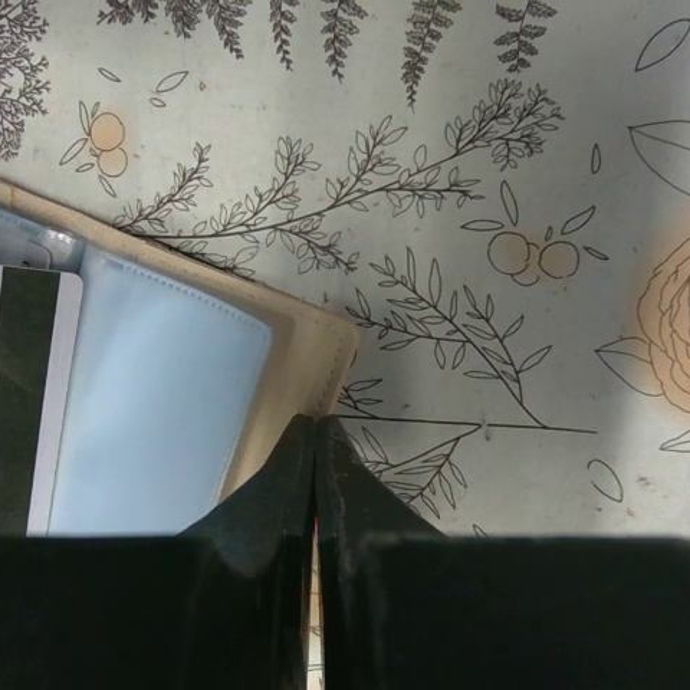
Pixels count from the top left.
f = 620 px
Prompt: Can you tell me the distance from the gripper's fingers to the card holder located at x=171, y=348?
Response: Approximately 0.043 meters.

